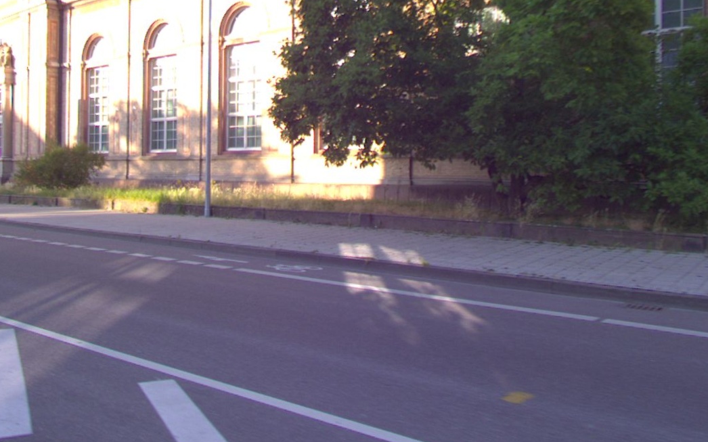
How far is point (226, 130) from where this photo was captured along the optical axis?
2685 cm

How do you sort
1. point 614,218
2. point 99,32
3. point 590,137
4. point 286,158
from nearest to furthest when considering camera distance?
1. point 590,137
2. point 614,218
3. point 286,158
4. point 99,32

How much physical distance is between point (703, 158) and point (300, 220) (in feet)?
29.0

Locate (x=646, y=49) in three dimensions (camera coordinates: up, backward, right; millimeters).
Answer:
(2700, -11185, 4690)

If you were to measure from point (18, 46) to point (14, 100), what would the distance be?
9.47 feet

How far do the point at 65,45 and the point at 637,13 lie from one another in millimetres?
29085

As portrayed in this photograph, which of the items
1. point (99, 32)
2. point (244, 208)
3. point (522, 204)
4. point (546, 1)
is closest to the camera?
point (546, 1)

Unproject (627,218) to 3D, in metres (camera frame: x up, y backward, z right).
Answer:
(0.08, -15.12, 5.78)

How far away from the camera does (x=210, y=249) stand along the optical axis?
13.4 metres

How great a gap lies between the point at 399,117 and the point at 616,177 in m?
4.35

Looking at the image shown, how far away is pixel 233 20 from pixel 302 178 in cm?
738

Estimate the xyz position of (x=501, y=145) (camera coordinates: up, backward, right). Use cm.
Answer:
(151, -1404, 298)

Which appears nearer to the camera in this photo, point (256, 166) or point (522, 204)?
point (522, 204)

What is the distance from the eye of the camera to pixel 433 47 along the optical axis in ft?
50.2

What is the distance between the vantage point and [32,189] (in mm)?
25007

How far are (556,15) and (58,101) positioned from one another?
28.7 meters

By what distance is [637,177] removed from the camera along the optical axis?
13370 millimetres

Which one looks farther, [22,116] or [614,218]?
[22,116]

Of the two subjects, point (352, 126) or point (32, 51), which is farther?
point (32, 51)

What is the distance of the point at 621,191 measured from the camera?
13.3 meters

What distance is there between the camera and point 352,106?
15.0 metres

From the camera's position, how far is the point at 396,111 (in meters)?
14.8

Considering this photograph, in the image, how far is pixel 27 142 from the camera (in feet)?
111
